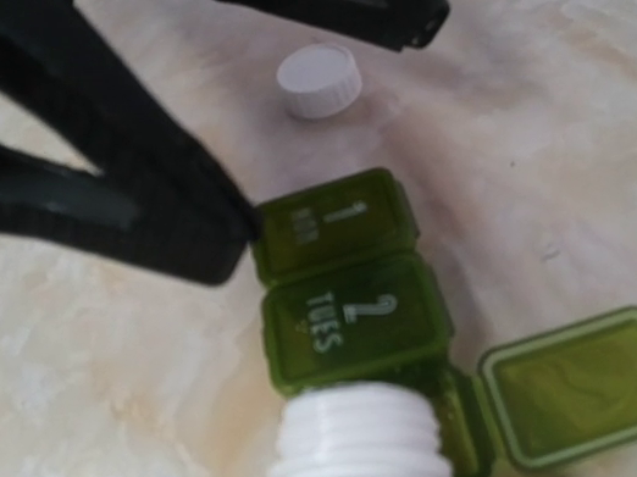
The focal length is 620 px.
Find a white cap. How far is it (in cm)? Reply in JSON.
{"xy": [320, 79], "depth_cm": 21.5}
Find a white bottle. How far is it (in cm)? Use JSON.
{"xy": [360, 467], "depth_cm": 8.4}
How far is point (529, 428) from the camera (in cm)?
11.9
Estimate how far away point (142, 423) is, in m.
0.16
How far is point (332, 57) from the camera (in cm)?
22.1
